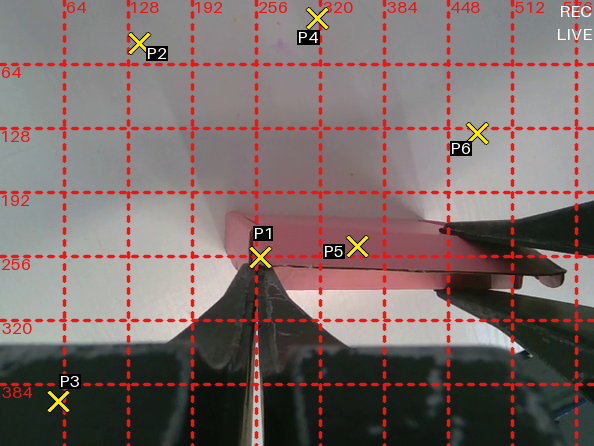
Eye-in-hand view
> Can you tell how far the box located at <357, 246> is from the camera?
About 15.8 cm
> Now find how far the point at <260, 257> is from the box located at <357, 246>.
About 4.1 cm
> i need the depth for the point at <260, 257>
About 14.0 cm
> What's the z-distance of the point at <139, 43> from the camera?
About 19.9 cm
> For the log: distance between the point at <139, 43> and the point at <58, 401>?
About 21.1 cm
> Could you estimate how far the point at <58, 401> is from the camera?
About 2.9 cm
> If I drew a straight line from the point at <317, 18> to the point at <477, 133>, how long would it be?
About 12.5 cm
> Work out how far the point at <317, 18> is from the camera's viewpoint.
About 22.3 cm
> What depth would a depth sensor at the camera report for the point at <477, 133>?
About 26.5 cm
